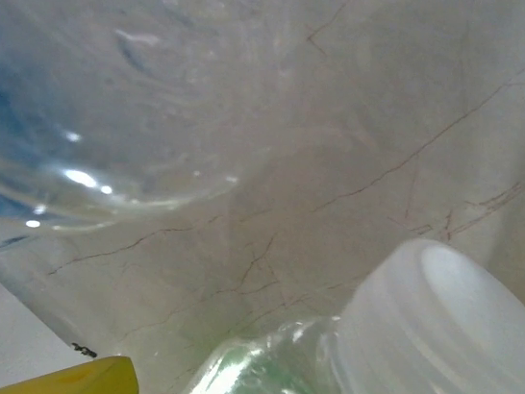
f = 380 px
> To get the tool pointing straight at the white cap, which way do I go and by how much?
Move the gripper 0.030 metres to the right and 0.015 metres up.
